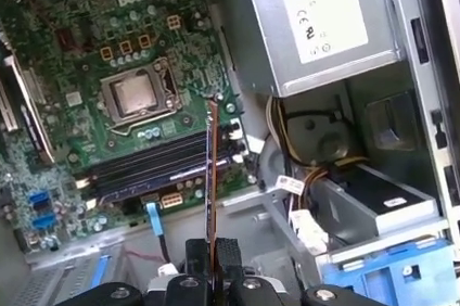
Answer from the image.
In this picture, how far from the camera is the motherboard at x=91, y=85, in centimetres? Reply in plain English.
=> From the lens, the motherboard at x=91, y=85 is about 40.1 cm away.
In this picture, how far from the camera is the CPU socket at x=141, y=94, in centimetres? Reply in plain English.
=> From the lens, the CPU socket at x=141, y=94 is about 39.8 cm away.
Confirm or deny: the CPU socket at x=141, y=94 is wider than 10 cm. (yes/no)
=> No
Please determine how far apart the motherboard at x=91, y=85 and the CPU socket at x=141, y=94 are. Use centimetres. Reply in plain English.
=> The estimated distance from the CPU socket at x=141, y=94 to the motherboard at x=91, y=85 is 4.8 cm.
